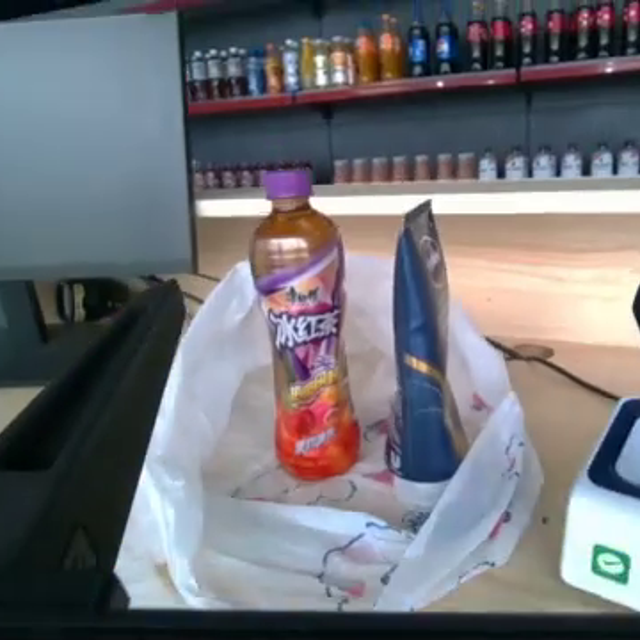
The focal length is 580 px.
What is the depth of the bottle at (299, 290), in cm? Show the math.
Real size ≈ 21.5 cm
Opposite edges: (288, 172), (317, 478)
Size in pixels = √((317 − 288)² + (478 − 172)²) = 307 px
Depth = focal length × real size / size in pixels = 580 × 21.5 / 307 = 40.6 cm
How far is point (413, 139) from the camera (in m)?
1.90
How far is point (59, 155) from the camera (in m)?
0.65
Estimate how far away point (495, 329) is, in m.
0.67
